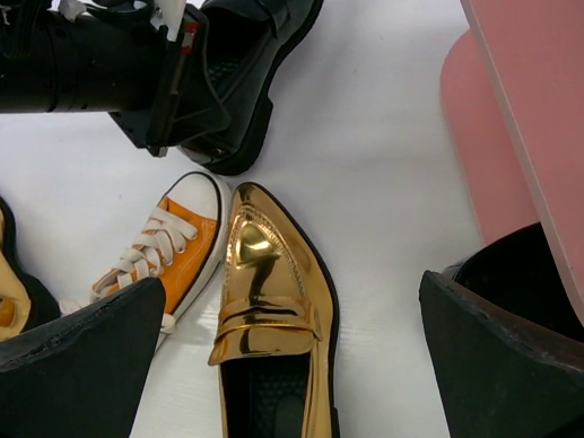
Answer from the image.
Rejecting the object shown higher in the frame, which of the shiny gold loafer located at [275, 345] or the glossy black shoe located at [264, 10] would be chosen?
the shiny gold loafer
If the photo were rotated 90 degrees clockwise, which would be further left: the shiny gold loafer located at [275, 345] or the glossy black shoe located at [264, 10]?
the shiny gold loafer
